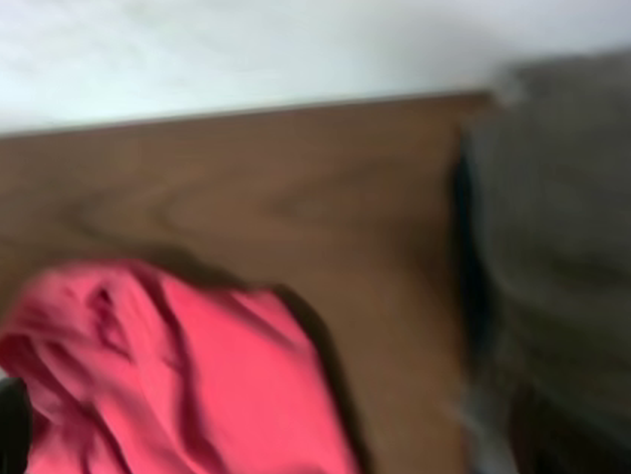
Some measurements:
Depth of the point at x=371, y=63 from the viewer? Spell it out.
three hundred eighty-seven millimetres
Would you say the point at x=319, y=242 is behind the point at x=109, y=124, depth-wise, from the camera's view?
no
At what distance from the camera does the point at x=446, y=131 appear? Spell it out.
three hundred ninety-seven millimetres
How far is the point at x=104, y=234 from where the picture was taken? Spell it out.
four hundred five millimetres
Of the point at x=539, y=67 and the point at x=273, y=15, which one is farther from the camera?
the point at x=273, y=15
